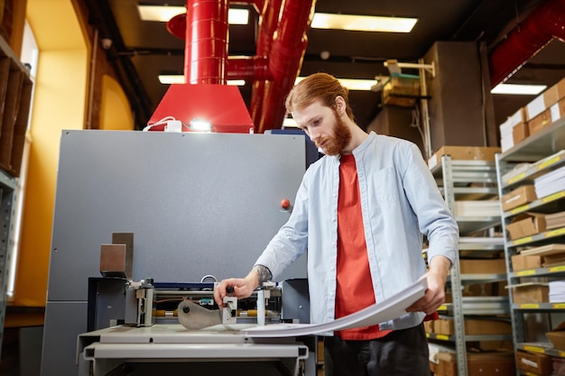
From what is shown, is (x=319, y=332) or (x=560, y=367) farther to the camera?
(x=560, y=367)

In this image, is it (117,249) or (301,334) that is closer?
(301,334)

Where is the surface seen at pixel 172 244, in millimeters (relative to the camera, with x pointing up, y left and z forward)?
(-193, 372, 1753)

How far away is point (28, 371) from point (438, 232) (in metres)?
1.72

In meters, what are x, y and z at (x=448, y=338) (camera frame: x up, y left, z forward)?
(-1.11, -1.22, 3.82)

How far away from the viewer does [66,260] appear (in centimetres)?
170

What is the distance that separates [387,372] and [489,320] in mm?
2885

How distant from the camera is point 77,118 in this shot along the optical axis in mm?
4953

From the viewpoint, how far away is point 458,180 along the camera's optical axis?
12.9 ft

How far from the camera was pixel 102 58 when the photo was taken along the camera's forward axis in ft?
19.2

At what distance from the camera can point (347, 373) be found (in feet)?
4.28

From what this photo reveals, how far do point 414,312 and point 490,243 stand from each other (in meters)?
2.90

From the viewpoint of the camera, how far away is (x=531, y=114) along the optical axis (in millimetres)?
3424

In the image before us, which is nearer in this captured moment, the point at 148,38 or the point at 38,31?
the point at 38,31

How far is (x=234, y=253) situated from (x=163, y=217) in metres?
0.27

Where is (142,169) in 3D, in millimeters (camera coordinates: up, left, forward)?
(63, 491, 1806)

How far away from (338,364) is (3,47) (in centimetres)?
197

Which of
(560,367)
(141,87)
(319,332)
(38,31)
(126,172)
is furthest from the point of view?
(141,87)

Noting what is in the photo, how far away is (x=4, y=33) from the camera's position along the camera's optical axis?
3.41 metres

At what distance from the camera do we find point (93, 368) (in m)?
1.02

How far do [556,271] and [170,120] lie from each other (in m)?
2.36

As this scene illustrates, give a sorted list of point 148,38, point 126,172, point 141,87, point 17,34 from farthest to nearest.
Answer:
1. point 141,87
2. point 148,38
3. point 17,34
4. point 126,172

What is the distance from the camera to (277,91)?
4688 millimetres
